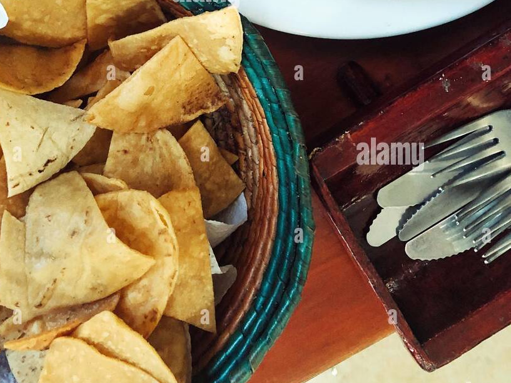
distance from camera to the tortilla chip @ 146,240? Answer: The depth is 541mm.
